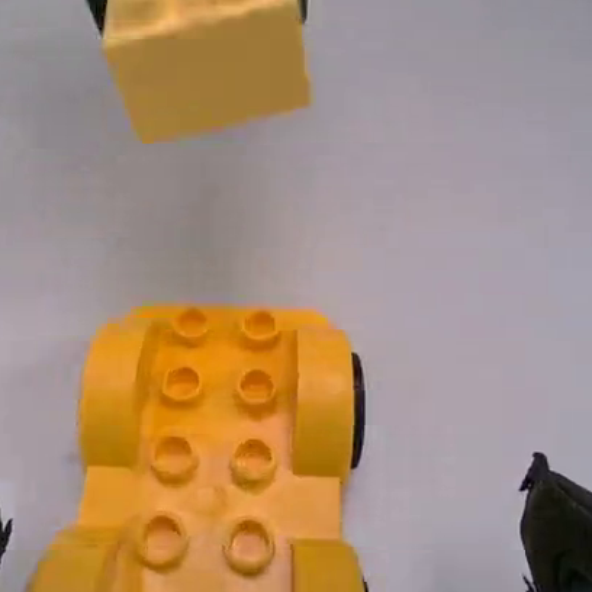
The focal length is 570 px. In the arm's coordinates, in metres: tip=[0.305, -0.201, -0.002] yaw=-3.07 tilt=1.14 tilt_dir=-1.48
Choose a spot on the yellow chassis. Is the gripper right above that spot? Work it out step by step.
Yellow chassis: pixel (209, 489)
Going straight down, the gripper lands at: (266, 532)
Error right in the image: about -0.010 m
Error up in the image: about 0.008 m
Image right, in the arm's axes = (cos(yaw), sin(yaw)) = (cos(-3.07), sin(-3.07)) = (-0.997, -0.072)
Image up, in the arm's axes = (-sin(yaw), cos(yaw)) = (0.072, -0.997)
Move = error right * image right + error up * image up = -0.010 * (-0.997, -0.072) + 0.008 * (0.072, -0.997) = (0.011, -0.007) m
Target = tip + move = (0.305, -0.201) + (0.011, -0.007) = (0.316, -0.208) m
Distance to move = sqrt(0.011^2 + (-0.007)^2) = 0.013 m
Lined up (within 0.02 m)? 0.013 < 0.02, so yes
